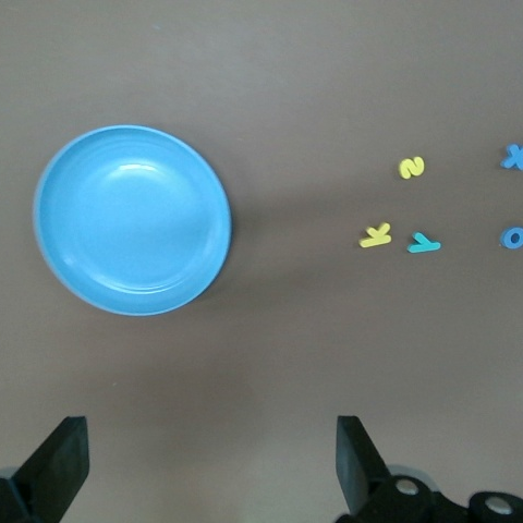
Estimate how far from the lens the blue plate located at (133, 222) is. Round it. Approx. 45 cm.
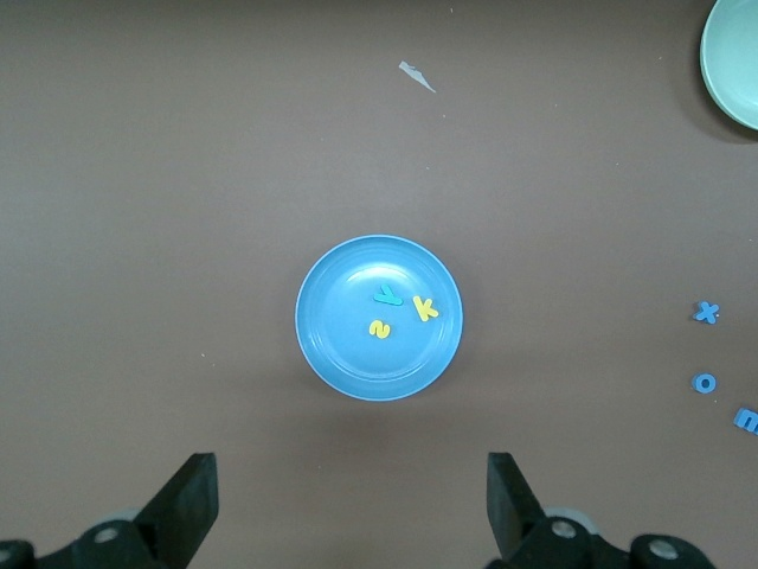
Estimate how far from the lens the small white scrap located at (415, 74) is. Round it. Approx. 55 cm.
